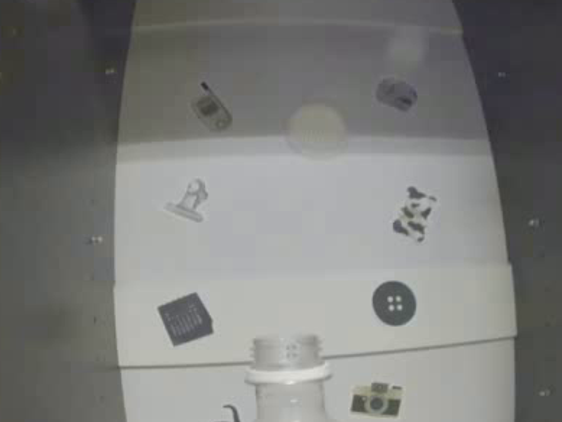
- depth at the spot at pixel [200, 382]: 372 mm
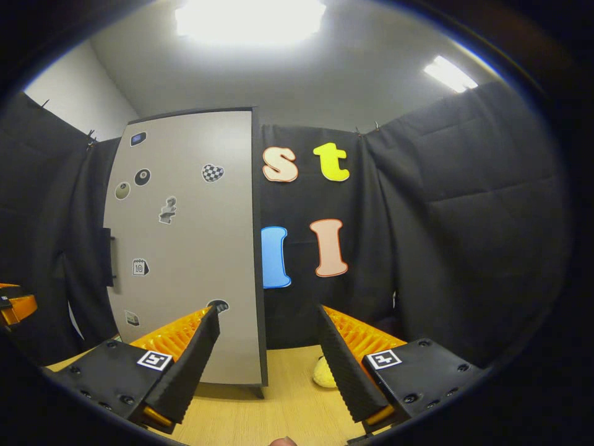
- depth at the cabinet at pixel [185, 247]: 336 mm
